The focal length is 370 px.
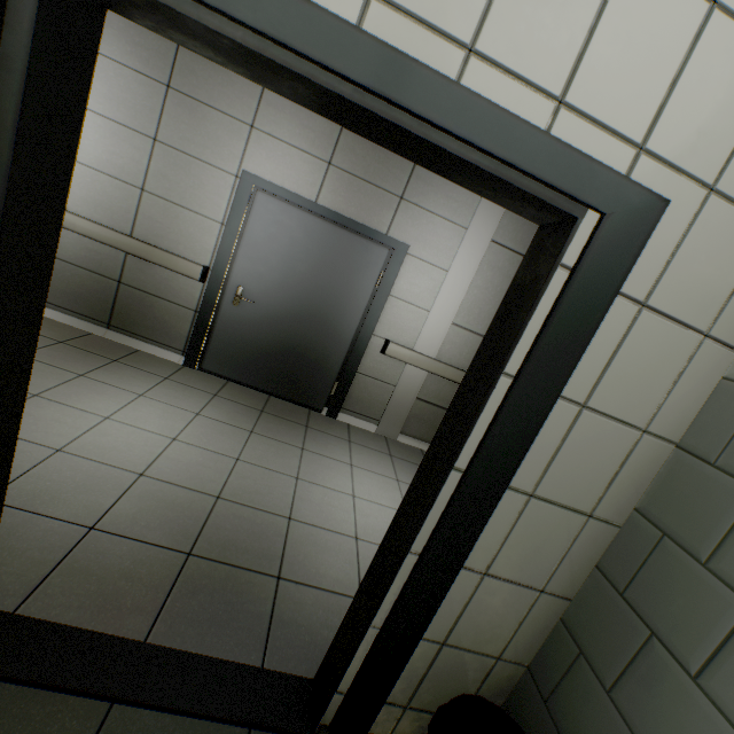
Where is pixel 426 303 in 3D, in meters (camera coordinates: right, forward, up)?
(0.68, 4.22, 0.73)

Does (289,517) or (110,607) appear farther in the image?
(289,517)

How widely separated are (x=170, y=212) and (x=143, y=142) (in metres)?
0.65

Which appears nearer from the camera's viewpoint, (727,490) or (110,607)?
(727,490)

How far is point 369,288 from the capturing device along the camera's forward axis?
13.5 feet

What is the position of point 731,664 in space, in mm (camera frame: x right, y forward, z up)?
(883, 890, -722)

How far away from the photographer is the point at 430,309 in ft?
13.9

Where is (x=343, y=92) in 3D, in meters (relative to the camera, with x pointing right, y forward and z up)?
(-0.06, 0.86, 0.65)

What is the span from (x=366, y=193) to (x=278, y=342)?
1.87m

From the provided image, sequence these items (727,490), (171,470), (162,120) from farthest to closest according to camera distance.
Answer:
1. (162,120)
2. (171,470)
3. (727,490)

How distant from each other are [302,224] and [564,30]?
3.30m

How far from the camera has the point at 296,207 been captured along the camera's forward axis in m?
3.83

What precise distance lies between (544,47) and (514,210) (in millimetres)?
380

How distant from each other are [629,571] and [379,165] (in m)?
3.86

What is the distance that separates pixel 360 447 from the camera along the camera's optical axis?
4023mm

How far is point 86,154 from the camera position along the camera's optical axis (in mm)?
3572

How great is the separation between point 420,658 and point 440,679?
0.46 feet

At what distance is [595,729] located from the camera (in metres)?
1.11

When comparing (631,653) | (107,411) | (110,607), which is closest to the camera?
(631,653)

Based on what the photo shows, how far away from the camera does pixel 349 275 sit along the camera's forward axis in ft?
13.3

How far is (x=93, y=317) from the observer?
3.98 m

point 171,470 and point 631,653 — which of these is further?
point 171,470

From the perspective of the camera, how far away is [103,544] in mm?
1836
